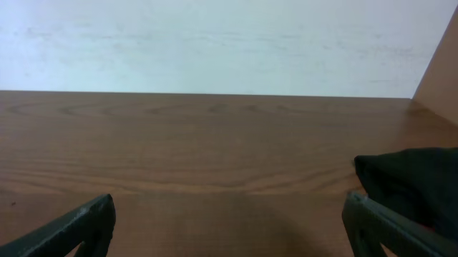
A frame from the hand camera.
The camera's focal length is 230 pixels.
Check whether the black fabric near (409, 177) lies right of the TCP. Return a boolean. true
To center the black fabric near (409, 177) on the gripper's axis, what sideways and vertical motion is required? right 22.0 centimeters, down 10.0 centimeters
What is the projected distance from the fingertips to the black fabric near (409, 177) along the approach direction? approximately 15.8 centimeters
